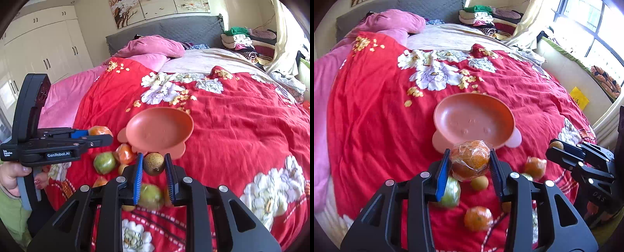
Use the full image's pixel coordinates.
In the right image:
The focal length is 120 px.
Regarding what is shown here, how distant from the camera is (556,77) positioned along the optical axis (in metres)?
1.311

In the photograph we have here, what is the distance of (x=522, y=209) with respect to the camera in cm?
4.8

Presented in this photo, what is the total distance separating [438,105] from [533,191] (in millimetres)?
203

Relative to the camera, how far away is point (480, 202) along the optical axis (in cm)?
15.9

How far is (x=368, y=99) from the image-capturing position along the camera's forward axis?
20.5cm

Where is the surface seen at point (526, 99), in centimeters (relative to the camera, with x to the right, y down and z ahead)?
(16.3, -7.6, 30.7)

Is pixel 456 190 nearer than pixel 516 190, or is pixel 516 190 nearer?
pixel 516 190

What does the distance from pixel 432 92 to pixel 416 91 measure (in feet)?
0.122

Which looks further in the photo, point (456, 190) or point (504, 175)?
point (456, 190)

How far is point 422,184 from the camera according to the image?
0.067m

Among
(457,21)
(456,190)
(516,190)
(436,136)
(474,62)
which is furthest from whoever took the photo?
(457,21)

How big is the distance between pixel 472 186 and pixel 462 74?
289 millimetres

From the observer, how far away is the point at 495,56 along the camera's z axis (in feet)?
1.405

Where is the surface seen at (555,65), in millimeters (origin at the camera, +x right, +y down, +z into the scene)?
(1281, -888, 1250)

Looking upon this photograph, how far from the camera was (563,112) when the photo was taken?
1.165 ft

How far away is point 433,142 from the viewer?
181 mm

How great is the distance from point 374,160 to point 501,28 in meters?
1.949
